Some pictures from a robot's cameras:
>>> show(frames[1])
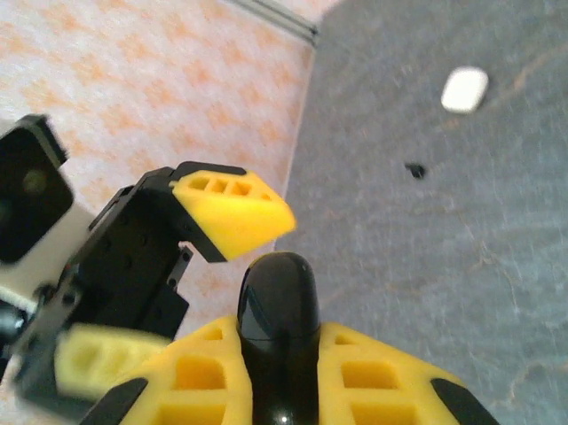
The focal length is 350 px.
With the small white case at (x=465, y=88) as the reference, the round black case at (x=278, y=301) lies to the left in the picture.
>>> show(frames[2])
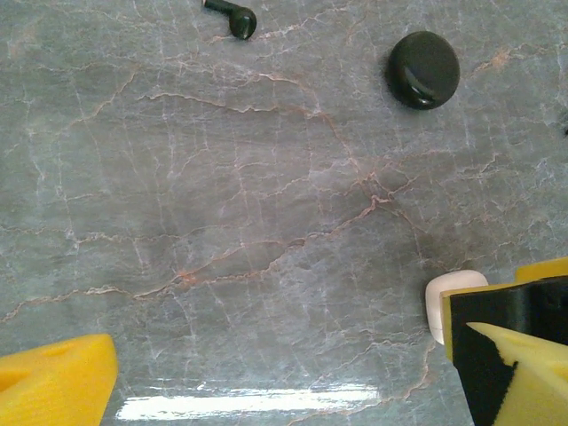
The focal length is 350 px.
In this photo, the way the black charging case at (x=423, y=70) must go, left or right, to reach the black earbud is left.
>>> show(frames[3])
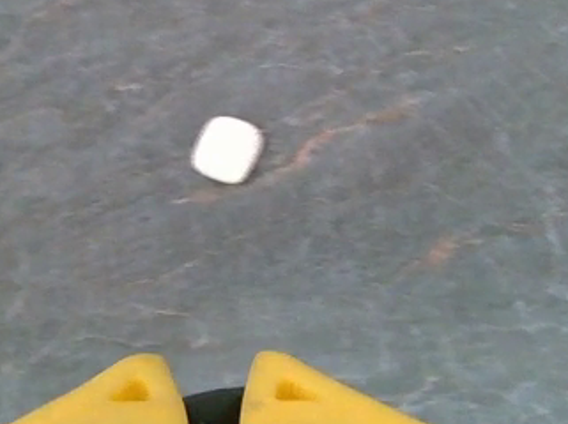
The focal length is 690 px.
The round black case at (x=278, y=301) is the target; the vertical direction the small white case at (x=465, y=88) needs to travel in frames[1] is down.
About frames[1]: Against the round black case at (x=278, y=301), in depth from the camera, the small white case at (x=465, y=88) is farther.
